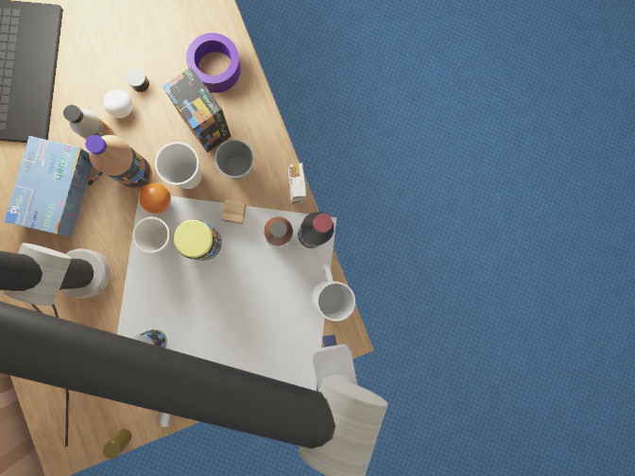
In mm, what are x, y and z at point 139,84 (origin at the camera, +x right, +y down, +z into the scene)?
(-371, -319, 895)

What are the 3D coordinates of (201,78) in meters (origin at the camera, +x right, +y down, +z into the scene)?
(-0.239, -0.328, 0.891)

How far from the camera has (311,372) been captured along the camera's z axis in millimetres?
915

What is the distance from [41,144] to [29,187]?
0.284ft

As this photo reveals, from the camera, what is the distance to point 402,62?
1894mm

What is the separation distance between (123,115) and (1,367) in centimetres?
65.7

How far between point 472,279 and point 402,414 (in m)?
0.621

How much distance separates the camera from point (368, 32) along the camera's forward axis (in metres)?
1.890

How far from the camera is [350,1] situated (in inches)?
74.52

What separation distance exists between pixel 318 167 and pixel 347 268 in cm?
43.5

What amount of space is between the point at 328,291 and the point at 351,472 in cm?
49.3

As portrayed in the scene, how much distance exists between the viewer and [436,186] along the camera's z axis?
6.126ft

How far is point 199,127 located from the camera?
2.564 ft

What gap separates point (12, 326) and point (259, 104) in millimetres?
704

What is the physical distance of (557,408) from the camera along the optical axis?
184.5cm

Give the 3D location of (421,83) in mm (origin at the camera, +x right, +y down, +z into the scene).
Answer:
(442, -658, 1895)

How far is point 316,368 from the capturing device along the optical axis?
0.631 metres

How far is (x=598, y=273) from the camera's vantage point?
6.251ft
